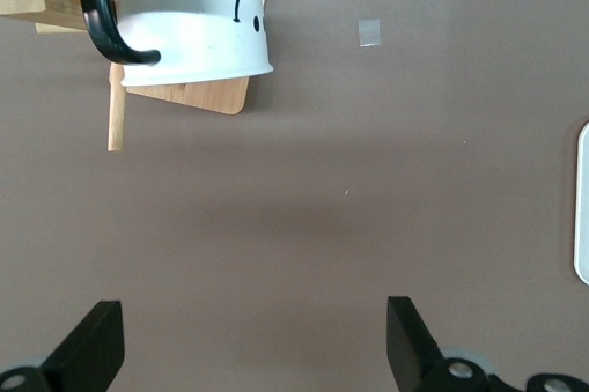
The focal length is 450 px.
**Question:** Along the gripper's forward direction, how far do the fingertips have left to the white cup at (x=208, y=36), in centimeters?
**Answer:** 8.8 cm

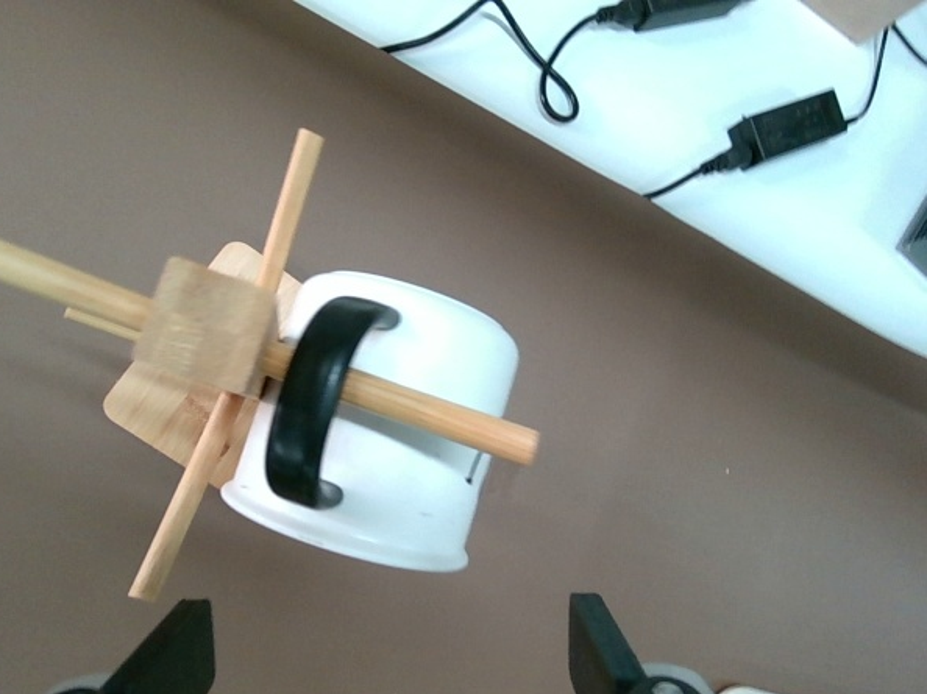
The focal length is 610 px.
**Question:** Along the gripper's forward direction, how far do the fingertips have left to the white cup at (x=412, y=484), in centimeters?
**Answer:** 3.1 cm

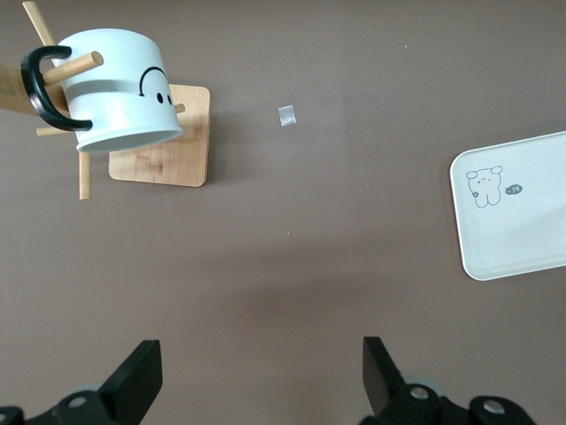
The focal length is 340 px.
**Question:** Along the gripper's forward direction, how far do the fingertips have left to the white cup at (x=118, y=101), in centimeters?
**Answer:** 12.7 cm

